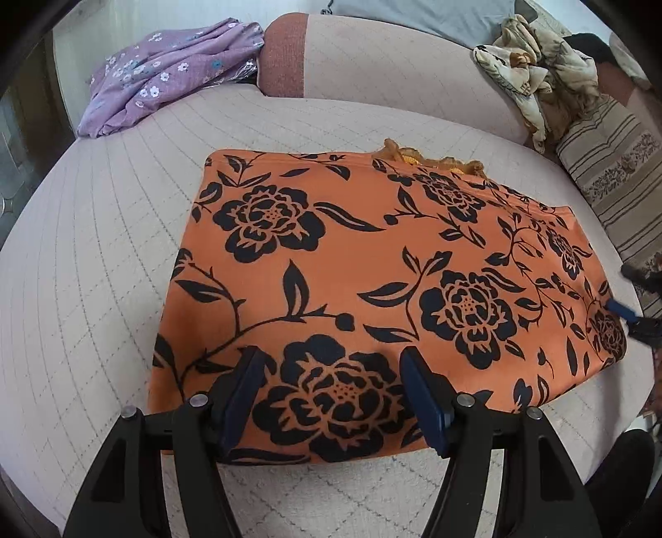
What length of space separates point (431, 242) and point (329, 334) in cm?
10.6

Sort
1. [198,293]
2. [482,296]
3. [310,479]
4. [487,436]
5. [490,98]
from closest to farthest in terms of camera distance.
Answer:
[487,436] → [310,479] → [198,293] → [482,296] → [490,98]

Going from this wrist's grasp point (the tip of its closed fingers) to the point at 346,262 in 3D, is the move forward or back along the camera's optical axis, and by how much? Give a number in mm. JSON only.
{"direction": "forward", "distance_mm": 28}

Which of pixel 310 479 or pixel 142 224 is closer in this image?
pixel 310 479

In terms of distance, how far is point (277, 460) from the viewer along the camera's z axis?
9.5 cm

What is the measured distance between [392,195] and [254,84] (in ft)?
1.642

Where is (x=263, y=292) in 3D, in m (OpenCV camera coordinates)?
(-0.038, 0.005, 0.140)

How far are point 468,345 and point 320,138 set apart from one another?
293mm

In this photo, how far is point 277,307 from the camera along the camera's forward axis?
0.453ft

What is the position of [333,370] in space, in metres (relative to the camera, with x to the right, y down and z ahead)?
(0.002, 0.045, 0.127)

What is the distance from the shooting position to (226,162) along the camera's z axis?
0.630 feet

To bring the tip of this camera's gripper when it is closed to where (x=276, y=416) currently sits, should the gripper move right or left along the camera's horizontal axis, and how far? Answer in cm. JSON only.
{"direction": "left", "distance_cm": 2.5}

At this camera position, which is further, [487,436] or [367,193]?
[367,193]

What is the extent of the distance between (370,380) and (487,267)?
131 millimetres

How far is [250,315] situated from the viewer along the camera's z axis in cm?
13.3

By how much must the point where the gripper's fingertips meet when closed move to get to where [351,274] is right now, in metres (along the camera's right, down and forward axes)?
(0.013, -0.041, 0.024)

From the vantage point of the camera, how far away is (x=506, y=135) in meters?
0.468

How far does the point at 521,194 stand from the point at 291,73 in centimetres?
47.6

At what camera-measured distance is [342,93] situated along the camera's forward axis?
421 millimetres

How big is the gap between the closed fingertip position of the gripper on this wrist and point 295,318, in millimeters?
25

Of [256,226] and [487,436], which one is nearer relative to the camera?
[487,436]

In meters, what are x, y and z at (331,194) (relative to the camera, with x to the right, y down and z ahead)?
(0.001, -0.069, 0.186)

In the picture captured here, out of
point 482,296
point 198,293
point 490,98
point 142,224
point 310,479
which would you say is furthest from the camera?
point 490,98

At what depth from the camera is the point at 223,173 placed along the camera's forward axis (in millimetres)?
187

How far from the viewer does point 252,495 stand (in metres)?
0.095

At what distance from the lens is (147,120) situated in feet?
1.015

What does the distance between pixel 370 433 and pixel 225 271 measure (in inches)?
4.69
